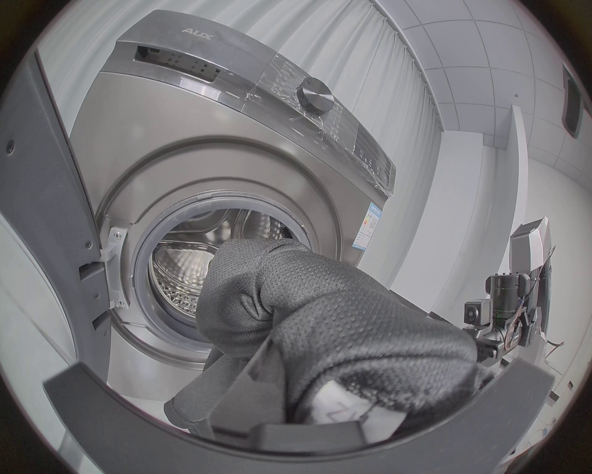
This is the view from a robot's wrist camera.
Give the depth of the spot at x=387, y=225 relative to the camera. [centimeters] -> 148.9
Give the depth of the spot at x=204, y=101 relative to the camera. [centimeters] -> 13.3
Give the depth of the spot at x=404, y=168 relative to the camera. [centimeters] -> 133.9
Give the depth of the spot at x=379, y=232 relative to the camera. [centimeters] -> 144.3
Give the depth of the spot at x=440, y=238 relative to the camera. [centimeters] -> 166.5
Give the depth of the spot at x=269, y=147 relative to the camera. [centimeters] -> 19.5
